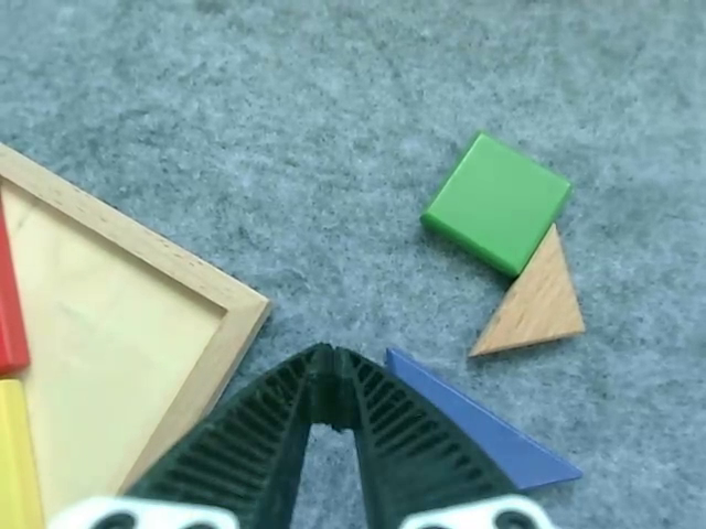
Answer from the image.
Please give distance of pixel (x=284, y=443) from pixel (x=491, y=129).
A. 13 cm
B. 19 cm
A.

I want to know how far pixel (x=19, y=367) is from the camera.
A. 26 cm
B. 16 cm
B.

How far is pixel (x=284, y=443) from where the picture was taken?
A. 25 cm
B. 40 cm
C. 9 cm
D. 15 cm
C.

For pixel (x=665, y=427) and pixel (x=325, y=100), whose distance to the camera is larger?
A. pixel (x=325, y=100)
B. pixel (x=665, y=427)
A.

